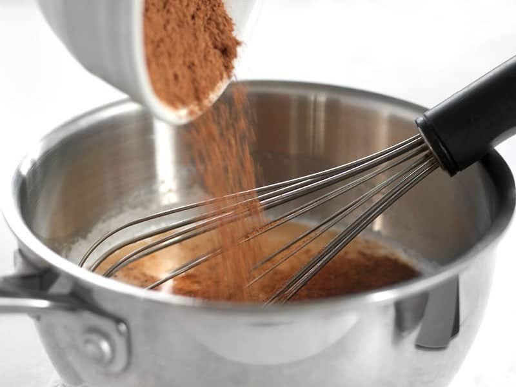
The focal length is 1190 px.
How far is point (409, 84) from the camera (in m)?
0.589
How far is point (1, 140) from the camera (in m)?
0.531
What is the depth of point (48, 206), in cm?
41.5
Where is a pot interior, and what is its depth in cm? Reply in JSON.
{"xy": [286, 148], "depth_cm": 46.6}
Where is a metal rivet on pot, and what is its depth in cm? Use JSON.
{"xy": [97, 347], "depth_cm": 33.8}
